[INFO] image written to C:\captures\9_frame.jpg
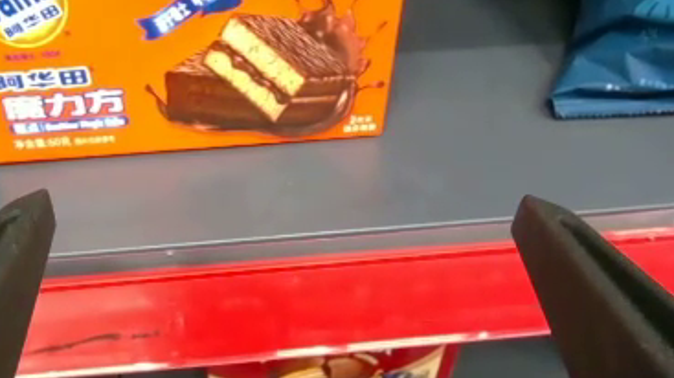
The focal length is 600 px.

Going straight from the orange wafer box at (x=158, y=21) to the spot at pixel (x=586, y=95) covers 7 inches.
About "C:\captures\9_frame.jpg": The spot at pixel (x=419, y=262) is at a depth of 9 inches.
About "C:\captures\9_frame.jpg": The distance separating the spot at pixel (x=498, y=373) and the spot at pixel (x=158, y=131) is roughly 21 inches.
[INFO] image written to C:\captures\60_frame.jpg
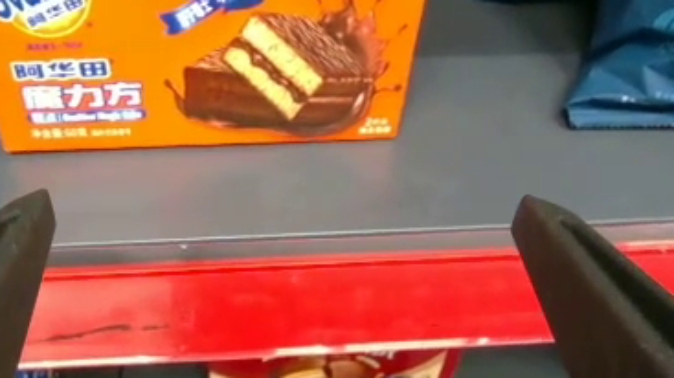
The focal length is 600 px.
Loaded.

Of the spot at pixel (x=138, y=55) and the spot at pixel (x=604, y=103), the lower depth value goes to the spot at pixel (x=138, y=55).
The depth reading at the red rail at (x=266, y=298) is 9 inches.
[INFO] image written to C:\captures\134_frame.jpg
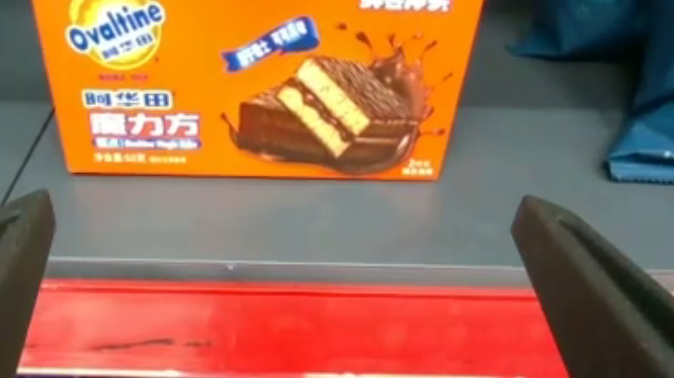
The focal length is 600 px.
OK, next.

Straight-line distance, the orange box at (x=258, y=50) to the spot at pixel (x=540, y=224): 6 inches.
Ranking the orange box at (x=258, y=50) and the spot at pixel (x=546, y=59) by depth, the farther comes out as the spot at pixel (x=546, y=59).
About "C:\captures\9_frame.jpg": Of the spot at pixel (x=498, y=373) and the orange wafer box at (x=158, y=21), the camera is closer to the orange wafer box at (x=158, y=21).
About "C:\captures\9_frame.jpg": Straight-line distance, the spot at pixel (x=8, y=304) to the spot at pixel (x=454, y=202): 7 inches.
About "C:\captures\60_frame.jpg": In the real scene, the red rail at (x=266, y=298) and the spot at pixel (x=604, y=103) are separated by 7 inches, point to point.
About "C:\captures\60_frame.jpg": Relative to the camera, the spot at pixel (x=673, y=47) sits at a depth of 11 inches.
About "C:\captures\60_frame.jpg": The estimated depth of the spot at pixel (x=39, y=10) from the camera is 8 inches.
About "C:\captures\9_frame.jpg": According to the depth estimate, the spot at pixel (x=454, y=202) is 9 inches from the camera.
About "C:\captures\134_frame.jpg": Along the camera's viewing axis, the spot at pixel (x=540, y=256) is 5 inches out.
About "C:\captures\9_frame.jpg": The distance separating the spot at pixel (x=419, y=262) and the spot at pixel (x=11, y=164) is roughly 7 inches.
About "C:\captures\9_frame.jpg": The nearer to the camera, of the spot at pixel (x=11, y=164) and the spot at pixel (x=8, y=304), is the spot at pixel (x=8, y=304).
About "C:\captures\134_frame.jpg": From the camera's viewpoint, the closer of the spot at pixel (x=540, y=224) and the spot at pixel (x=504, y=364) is the spot at pixel (x=540, y=224).
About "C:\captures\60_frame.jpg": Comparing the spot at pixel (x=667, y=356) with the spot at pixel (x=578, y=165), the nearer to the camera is the spot at pixel (x=667, y=356).
